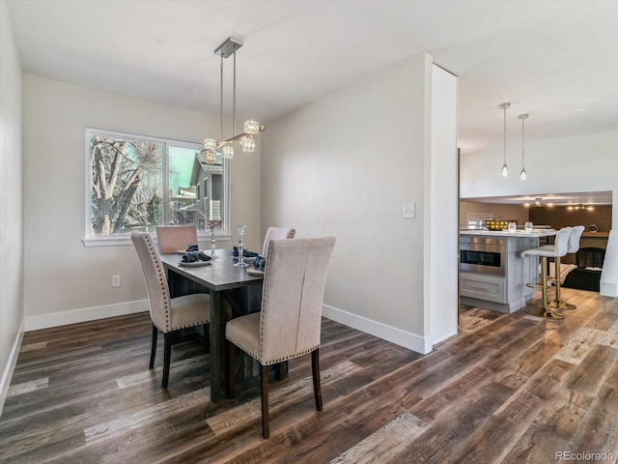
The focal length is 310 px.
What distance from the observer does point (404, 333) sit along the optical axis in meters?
2.80

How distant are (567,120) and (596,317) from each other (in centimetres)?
264

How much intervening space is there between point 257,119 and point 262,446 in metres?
4.06

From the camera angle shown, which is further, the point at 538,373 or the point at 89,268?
the point at 89,268

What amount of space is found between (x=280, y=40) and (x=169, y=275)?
2.20 m

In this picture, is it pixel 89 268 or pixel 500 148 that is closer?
pixel 89 268

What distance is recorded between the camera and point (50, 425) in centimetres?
172

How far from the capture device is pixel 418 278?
270 cm

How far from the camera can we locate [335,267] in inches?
139

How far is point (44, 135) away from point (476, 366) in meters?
4.55

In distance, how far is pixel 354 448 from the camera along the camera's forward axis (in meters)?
1.57

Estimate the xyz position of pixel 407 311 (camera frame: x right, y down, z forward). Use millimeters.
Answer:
(879, 707, 2785)

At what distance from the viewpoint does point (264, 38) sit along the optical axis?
2436mm

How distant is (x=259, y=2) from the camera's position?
6.68 ft

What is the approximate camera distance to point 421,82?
263cm

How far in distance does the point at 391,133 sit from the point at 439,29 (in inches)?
33.4

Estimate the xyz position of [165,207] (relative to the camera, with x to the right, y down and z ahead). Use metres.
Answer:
(-1.82, -0.31, 3.99)

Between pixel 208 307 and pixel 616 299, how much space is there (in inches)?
219

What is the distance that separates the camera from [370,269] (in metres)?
3.13

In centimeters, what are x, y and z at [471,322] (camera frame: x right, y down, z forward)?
(182, 101, 350)

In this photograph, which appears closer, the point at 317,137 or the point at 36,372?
the point at 36,372

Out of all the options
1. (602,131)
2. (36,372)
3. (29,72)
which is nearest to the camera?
(36,372)

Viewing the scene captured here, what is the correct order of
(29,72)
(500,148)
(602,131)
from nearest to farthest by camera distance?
(29,72) → (602,131) → (500,148)
